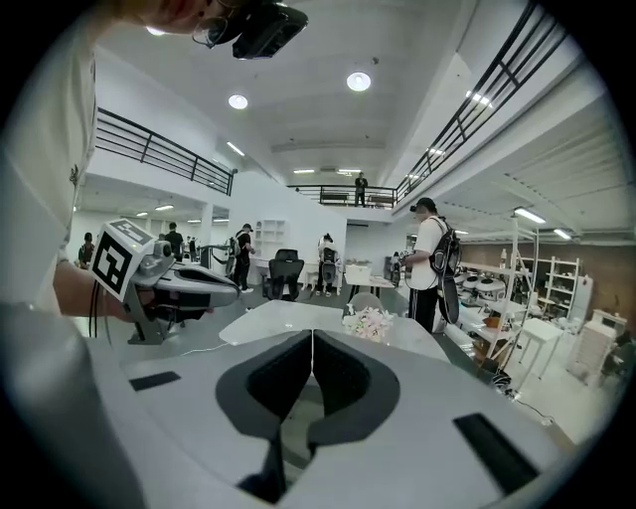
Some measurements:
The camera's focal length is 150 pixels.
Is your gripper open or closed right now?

The gripper looks closed or very nearly closed, with the tips of its black jaws together.

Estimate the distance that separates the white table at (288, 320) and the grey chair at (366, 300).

0.85 m

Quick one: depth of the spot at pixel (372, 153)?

6.11 m

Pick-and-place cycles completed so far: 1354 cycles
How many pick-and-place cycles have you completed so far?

I have completed 1354 cycles so far.

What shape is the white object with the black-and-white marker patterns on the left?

It is shaped like a cube.

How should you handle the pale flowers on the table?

Gently, without crushing the petals.

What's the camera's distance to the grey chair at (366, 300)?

1.41 m

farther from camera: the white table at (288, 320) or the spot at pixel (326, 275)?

the spot at pixel (326, 275)

